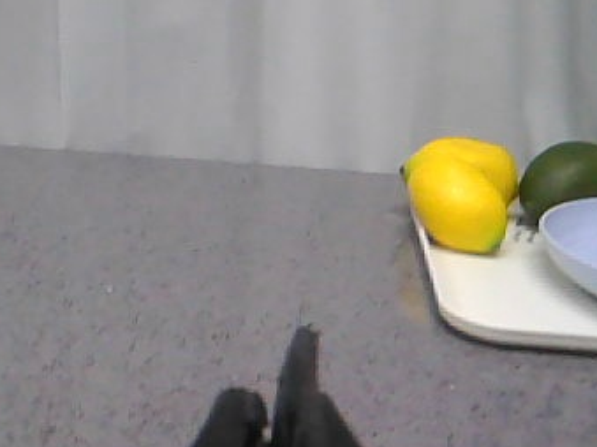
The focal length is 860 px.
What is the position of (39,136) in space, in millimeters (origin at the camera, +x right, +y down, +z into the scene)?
(-238, -80, 795)

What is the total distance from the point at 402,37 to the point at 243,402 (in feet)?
2.254

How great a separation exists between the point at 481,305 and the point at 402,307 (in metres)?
0.050

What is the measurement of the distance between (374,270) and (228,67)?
0.959 ft

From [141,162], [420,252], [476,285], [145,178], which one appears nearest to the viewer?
[476,285]

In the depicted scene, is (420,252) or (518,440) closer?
(518,440)

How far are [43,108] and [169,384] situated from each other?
17.85 inches

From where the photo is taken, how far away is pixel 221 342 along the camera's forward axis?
0.453 meters

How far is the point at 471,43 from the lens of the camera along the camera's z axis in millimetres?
774

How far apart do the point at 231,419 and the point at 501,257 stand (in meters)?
0.515

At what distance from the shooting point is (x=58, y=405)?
0.383 metres

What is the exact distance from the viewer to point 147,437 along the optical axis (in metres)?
0.364

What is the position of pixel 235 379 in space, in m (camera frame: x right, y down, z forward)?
(-0.031, 0.076, 0.415)

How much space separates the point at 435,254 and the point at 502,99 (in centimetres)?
25.2

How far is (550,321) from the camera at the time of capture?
1.653 feet

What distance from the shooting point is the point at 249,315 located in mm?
486

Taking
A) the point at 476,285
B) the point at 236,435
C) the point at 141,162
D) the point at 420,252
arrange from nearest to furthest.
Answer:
1. the point at 236,435
2. the point at 476,285
3. the point at 420,252
4. the point at 141,162

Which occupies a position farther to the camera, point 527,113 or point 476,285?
point 527,113

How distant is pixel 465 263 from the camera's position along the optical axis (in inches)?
23.15

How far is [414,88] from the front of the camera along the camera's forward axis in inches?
31.02

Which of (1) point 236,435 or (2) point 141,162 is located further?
(2) point 141,162

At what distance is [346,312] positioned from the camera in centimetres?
49.9

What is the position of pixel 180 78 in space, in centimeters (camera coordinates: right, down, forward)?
(-10.6, -13.0, 77.8)
